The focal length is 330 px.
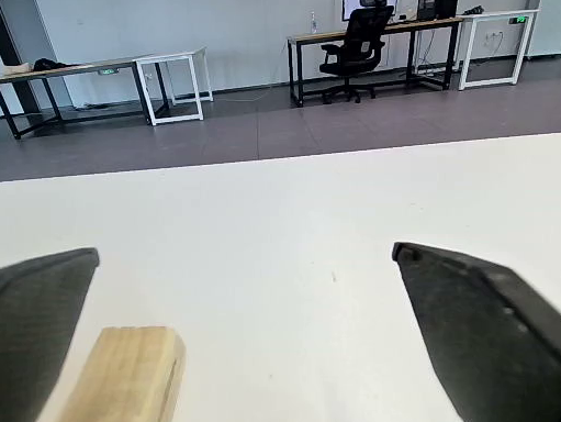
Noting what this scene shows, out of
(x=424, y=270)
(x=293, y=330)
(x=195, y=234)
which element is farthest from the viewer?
(x=195, y=234)

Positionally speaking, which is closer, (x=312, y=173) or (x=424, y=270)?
(x=424, y=270)

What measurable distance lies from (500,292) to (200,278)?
0.687ft

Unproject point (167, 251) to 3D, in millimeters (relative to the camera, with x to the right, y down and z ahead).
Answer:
(-97, 34, 278)

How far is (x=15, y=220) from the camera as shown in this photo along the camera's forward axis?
352 mm

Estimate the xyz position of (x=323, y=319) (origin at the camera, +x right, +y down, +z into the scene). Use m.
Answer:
(0.026, 0.065, 0.203)

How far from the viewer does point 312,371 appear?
0.572 ft

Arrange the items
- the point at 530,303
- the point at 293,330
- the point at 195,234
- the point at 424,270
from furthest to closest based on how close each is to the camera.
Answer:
the point at 195,234 → the point at 293,330 → the point at 424,270 → the point at 530,303

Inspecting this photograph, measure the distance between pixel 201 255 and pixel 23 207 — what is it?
0.265m

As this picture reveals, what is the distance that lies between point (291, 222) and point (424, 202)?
123mm

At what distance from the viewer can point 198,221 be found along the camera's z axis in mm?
314

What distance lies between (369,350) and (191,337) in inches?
4.05

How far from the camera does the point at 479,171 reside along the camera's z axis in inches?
13.86

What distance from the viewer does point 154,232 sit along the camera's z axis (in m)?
0.304

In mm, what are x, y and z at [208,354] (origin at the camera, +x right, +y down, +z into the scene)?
(-41, 82, 187)

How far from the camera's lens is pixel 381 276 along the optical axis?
9.16 inches

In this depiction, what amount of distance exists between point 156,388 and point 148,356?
1.6 cm

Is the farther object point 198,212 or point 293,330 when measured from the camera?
point 198,212

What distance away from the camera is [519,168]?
0.349m

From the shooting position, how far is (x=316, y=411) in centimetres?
15.9

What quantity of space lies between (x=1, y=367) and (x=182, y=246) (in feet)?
0.750

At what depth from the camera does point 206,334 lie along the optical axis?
199 millimetres
